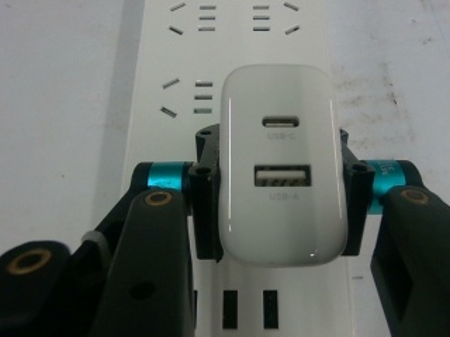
Any idea how wide the white USB charger at (281, 162) is? (in centimeters)

3.4

how long is the thing, the white USB charger at (281, 162)
(in centimeters)

6.0

